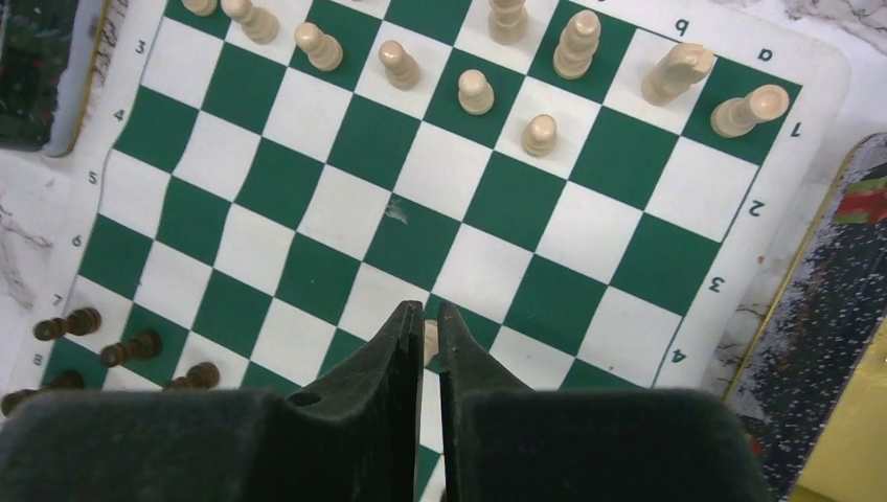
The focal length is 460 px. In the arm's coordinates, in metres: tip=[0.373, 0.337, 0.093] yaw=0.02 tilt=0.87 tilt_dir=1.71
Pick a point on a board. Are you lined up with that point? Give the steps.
Board: pixel (300, 196)
Going straight down, the gripper lands at: (456, 291)
Gap right in the picture ≈ -0.078 m
Gap up in the picture ≈ 0.047 m
Picture right, in the arm's axes = (cos(yaw), sin(yaw)) = (cos(0.02), sin(0.02)) = (1.000, 0.020)
Picture up, in the arm's axes = (-sin(yaw), cos(yaw)) = (-0.020, 1.000)
Move = gap right · picture right + gap up · picture up = -0.078 · (1.000, 0.020) + 0.047 · (-0.020, 1.000) = (-0.079, 0.045) m
Goal = tip + move = (0.373, 0.337) + (-0.079, 0.045) = (0.294, 0.382) m
Distance to move = √((-0.079)² + 0.045²) = 0.091 m
Lined up (within 0.02 m)? 0.091 ≥ 0.02, so no
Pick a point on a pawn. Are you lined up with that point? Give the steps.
Pawn: pixel (321, 47)
Going straight down, the gripper lands at: (456, 291)
Gap right in the picture ≈ -0.059 m
Gap up in the picture ≈ 0.112 m
Picture right, in the arm's axes = (cos(yaw), sin(yaw)) = (cos(0.02), sin(0.02)) = (1.000, 0.020)
Picture up, in the arm's axes = (-sin(yaw), cos(yaw)) = (-0.020, 1.000)
Move = gap right · picture right + gap up · picture up = -0.059 · (1.000, 0.020) + 0.112 · (-0.020, 1.000) = (-0.061, 0.111) m
Goal = tip + move = (0.373, 0.337) + (-0.061, 0.111) = (0.312, 0.448) m
Distance to move = √((-0.061)² + 0.111²) = 0.127 m
Lined up (within 0.02 m)? 0.127 ≥ 0.02, so no
